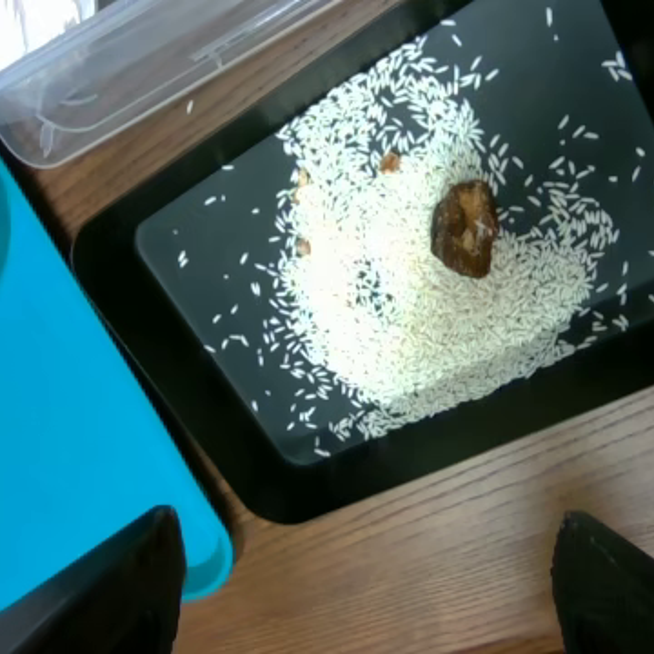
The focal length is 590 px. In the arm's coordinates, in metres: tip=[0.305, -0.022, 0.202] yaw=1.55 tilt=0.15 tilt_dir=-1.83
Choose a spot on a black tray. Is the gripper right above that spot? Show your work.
Black tray: at (291, 484)
Going straight down, the gripper lands at: (428, 240)
Offset right in the image ≈ -0.073 m
Offset up in the image ≈ -0.148 m
Image right, in the arm's axes = (cos(yaw), sin(yaw)) = (cos(1.55), sin(1.55)) = (0.021, 1.000)
Image up, in the arm's axes = (-sin(yaw), cos(yaw)) = (-1.000, 0.021)
Move = offset right × image right + offset up × image up = -0.073 × (0.021, 1.000) + (-0.148) × (-1.000, 0.021) = (0.146, -0.076) m
Goal = tip + move = (0.305, -0.022) + (0.146, -0.076) = (0.451, -0.098) m
Length of the move = √(0.146² + (-0.076)²) = 0.165 m
Lined up (within 0.02 m)? 0.165 ≥ 0.02, so no
